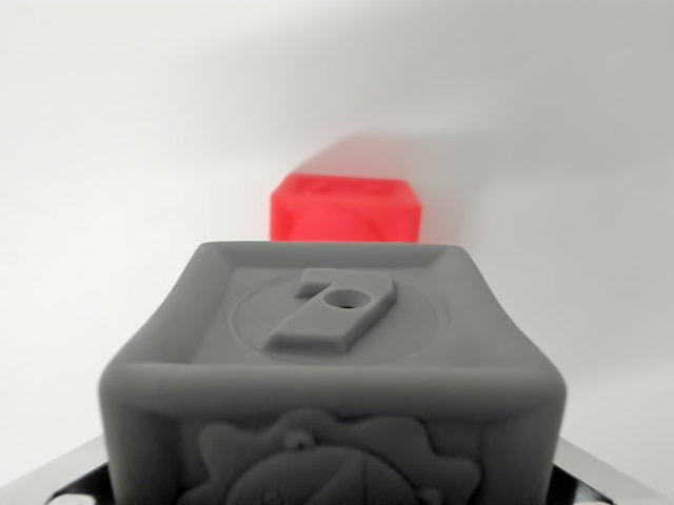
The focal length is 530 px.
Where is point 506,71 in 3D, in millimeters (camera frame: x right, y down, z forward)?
(67, -77, 224)

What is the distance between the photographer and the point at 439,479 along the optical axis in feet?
0.241

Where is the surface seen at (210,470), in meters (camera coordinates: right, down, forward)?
(-0.018, 0.029, 0.072)

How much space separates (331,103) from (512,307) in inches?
5.01

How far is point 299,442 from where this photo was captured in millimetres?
70

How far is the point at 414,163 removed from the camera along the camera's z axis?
235mm

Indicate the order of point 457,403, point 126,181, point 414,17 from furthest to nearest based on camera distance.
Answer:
point 126,181 → point 414,17 → point 457,403

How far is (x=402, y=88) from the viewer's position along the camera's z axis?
226 millimetres

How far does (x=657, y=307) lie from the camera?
25.6 cm

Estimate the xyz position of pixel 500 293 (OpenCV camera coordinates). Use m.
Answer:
(0.074, 0.018, 0.253)

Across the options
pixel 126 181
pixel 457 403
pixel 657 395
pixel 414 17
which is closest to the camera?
pixel 457 403

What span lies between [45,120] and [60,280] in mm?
73

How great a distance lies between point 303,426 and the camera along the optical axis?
0.227 feet

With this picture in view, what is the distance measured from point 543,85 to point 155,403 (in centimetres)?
21.1

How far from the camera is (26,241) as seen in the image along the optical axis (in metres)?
0.246

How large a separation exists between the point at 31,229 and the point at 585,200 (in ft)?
0.822

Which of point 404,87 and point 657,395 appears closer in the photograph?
point 404,87

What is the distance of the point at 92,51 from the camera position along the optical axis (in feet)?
0.727

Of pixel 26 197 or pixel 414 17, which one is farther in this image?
pixel 26 197

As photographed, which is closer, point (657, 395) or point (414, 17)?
point (414, 17)

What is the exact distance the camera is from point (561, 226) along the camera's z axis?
24.4 cm

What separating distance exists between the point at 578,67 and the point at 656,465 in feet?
0.685

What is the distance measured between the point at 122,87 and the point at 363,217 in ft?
0.397
